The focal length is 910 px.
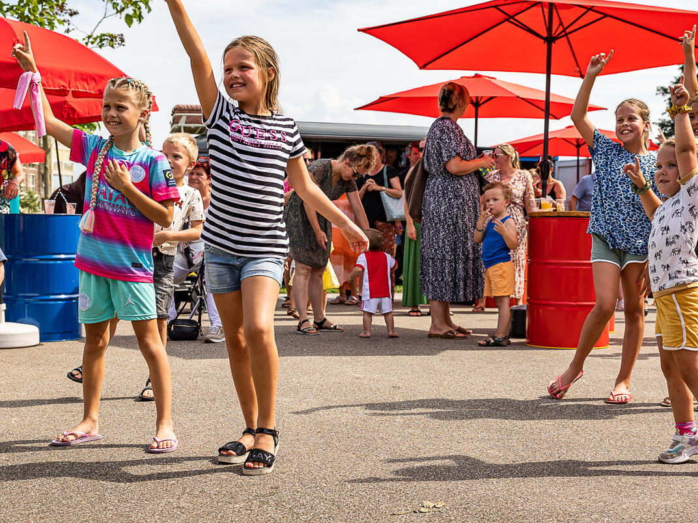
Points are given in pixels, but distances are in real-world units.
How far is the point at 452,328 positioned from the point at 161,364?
194 inches

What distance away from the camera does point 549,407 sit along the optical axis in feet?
18.5

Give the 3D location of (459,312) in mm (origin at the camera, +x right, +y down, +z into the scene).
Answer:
(1484, 687, 12187)

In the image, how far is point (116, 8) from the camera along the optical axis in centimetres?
1776

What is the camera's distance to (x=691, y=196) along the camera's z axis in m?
4.34

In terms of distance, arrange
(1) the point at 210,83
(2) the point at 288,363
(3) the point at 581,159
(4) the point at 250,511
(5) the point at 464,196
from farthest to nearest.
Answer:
(3) the point at 581,159 → (5) the point at 464,196 → (2) the point at 288,363 → (1) the point at 210,83 → (4) the point at 250,511

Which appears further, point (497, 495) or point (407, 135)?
point (407, 135)

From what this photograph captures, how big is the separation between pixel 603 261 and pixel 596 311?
12.5 inches

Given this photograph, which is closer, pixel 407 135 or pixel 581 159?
pixel 407 135

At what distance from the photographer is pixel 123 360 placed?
7.59m

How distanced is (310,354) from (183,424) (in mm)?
2836

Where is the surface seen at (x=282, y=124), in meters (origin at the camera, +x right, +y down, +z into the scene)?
(-0.31, -0.65, 4.36)

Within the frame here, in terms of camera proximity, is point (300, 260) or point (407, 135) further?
point (407, 135)

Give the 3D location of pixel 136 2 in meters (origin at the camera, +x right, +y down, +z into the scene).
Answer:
(-4.00, -4.89, 17.72)

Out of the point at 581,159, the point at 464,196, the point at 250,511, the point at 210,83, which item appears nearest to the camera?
the point at 250,511

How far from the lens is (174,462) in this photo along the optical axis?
4371 mm

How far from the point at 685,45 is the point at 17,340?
6.08 m

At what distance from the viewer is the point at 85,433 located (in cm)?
474

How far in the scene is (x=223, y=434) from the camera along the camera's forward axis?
494 cm

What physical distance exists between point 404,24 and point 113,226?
5.30 m

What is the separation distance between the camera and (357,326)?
33.6 feet

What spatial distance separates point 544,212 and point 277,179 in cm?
431

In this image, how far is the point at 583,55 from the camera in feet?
32.8
